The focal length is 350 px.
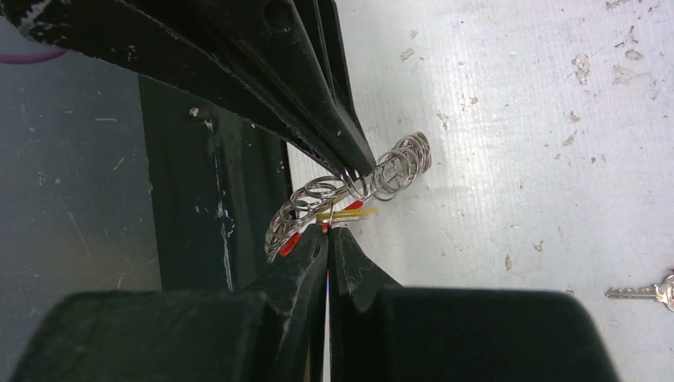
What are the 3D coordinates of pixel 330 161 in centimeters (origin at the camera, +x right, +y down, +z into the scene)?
(-0.2, -1.2, 14.0)

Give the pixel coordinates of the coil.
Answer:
(349, 187)

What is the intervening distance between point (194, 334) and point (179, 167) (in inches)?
12.23

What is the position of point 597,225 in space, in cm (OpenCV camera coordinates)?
(18.3, 2.5, 23.7)

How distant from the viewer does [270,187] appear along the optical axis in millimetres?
293

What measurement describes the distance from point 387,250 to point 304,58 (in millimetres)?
192

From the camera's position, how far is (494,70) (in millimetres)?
255

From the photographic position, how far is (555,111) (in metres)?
0.24

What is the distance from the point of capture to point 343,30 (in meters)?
0.28

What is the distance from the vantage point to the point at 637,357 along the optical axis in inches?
9.06

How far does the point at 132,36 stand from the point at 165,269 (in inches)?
10.75

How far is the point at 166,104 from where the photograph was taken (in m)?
0.32

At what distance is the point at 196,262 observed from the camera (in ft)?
1.01

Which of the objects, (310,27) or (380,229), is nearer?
(310,27)

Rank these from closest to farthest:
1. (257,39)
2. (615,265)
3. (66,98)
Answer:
(257,39) < (615,265) < (66,98)

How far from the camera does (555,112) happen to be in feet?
0.80

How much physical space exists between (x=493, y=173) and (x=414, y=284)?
10.2 centimetres

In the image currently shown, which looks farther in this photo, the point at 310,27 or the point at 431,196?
the point at 431,196

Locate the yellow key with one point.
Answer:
[349, 213]
